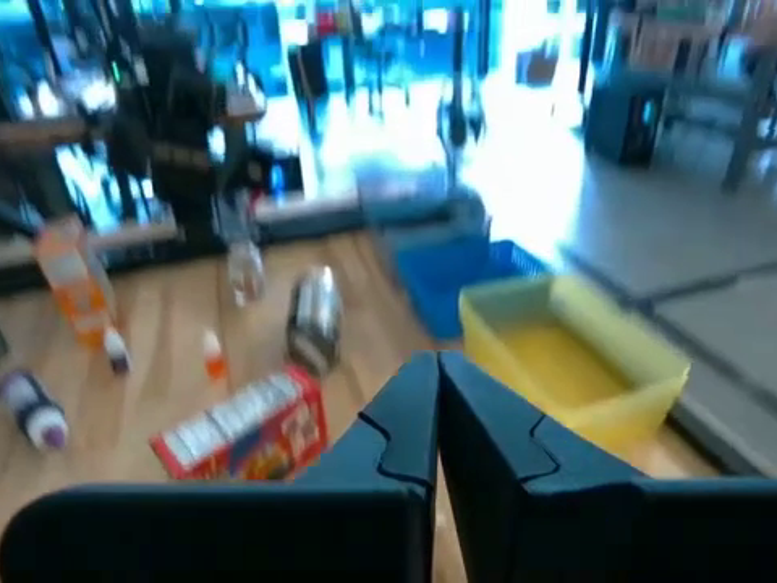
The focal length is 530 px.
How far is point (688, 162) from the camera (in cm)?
330.6
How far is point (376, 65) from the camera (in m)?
3.87
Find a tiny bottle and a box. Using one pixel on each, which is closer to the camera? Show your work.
Tiny bottle: pixel (115, 348), depth ≈ 52.7 cm
Box: pixel (256, 438), depth ≈ 37.6 cm
Comparison: 37.6 < 52.7
Answer: box
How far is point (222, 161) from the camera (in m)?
0.57
